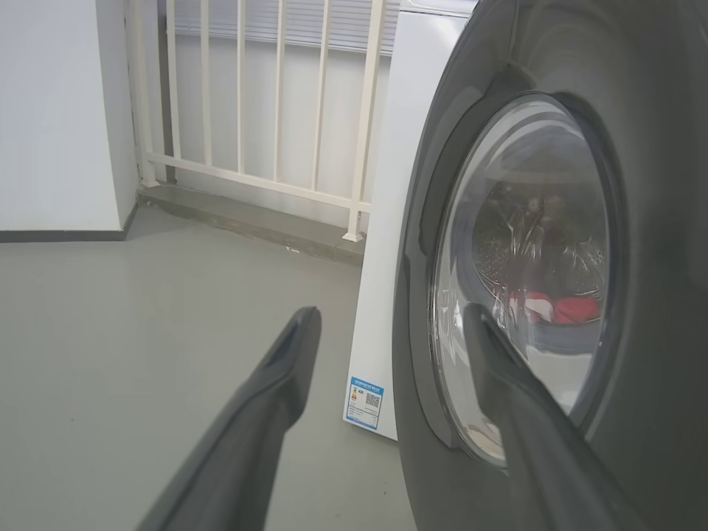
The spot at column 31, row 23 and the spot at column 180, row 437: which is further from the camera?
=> The spot at column 31, row 23.
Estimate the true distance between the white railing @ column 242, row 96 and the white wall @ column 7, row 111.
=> Around 0.77 meters.
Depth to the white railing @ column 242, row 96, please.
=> Around 1.51 meters.
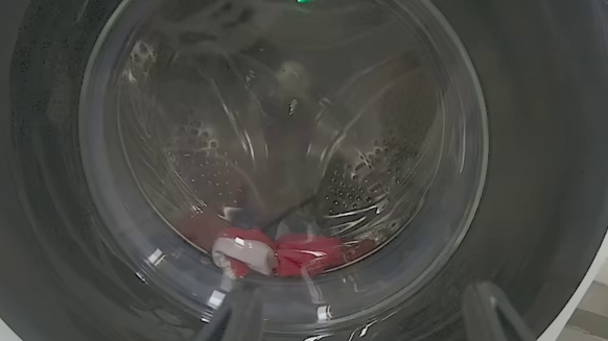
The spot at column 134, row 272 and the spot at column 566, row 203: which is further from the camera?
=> The spot at column 134, row 272.
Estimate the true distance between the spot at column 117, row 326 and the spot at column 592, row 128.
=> Around 0.39 meters.
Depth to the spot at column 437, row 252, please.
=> Around 0.43 meters.
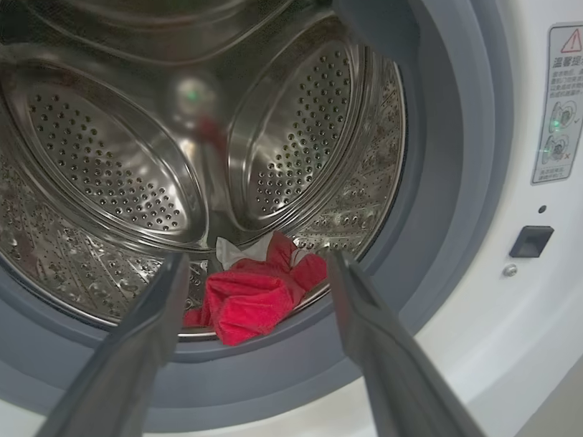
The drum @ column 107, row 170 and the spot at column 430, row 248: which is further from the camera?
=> The drum @ column 107, row 170.
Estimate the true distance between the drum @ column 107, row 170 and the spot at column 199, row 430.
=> Around 0.40 meters.
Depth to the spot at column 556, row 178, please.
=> Around 0.21 meters.
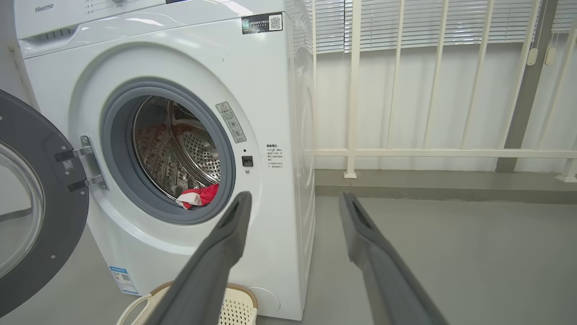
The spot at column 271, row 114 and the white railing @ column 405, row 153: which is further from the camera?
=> The white railing @ column 405, row 153.
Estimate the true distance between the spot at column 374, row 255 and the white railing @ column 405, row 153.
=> Around 1.41 meters.
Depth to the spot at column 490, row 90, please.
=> Around 1.15 meters.
